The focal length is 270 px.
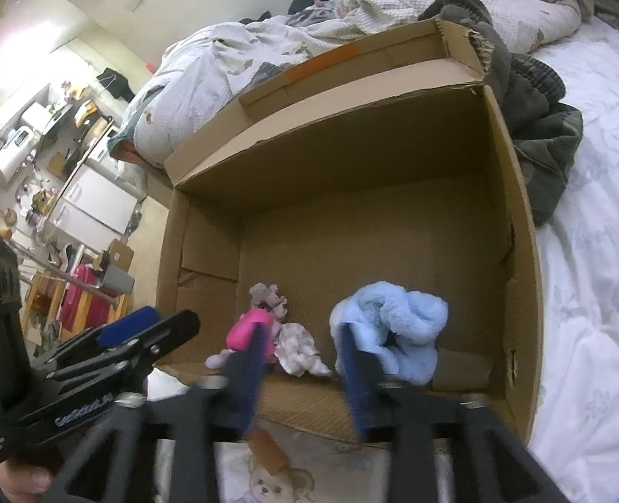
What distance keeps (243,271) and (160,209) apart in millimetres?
2142

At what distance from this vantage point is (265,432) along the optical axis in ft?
0.705

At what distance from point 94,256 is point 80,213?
16.81 inches

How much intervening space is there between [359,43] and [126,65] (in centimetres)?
368.8

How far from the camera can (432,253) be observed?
0.203 m

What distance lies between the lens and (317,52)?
439mm

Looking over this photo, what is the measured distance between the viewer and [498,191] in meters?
0.147

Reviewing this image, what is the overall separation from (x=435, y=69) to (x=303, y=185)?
0.521ft

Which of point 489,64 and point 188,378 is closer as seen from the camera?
point 489,64

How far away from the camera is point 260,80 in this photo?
14.29 inches

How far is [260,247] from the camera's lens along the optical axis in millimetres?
308

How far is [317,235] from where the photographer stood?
0.881 feet

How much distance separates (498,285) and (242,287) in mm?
260

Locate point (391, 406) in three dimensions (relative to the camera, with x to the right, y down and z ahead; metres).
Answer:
(0.024, 0.045, 0.068)

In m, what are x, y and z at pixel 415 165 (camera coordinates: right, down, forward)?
(0.084, -0.069, 0.199)

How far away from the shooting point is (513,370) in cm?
11.3

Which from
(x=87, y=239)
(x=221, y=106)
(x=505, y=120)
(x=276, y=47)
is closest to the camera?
(x=505, y=120)

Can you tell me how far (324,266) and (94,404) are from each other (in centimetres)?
21.5

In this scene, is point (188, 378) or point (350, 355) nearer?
point (350, 355)

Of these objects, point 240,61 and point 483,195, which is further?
point 240,61

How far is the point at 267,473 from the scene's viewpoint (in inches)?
7.58

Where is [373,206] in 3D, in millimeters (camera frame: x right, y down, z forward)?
(58, -41, 243)

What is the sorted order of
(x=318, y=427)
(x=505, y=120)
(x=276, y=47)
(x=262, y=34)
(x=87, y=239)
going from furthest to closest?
(x=87, y=239) > (x=262, y=34) > (x=276, y=47) > (x=505, y=120) > (x=318, y=427)
